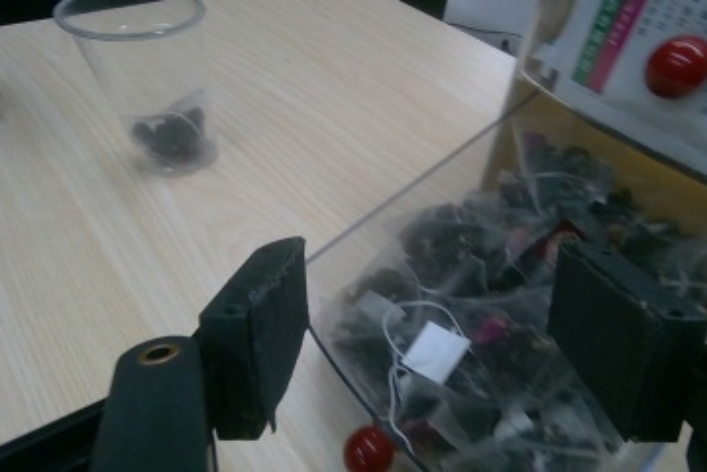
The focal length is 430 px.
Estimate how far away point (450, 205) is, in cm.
18.9
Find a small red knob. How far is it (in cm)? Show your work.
Pixel: (680, 61)
Edges: (680, 36), (680, 97)
Size in pixels = 97 − 36 = 61 px
Actual size ≈ 1.7 cm
Distance = focal length × actual size / size in pixels = 430 × 1.7 / 61 = 12.0 cm
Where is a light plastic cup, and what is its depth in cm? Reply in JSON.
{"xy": [138, 36], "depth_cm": 20.2}
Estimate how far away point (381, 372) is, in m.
0.157
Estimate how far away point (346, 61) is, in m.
0.398
